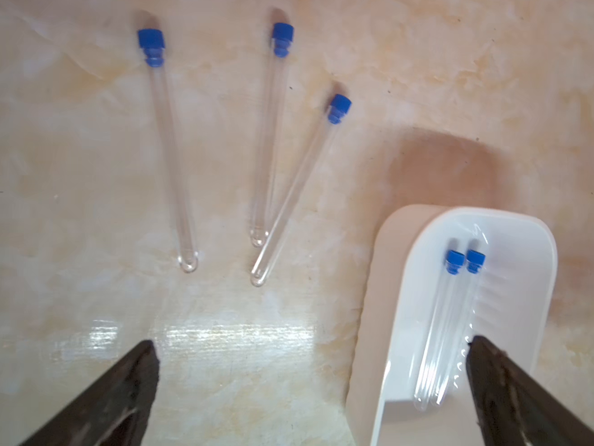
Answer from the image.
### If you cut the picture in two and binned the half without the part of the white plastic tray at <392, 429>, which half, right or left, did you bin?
Left

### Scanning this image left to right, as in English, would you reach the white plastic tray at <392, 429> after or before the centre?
After

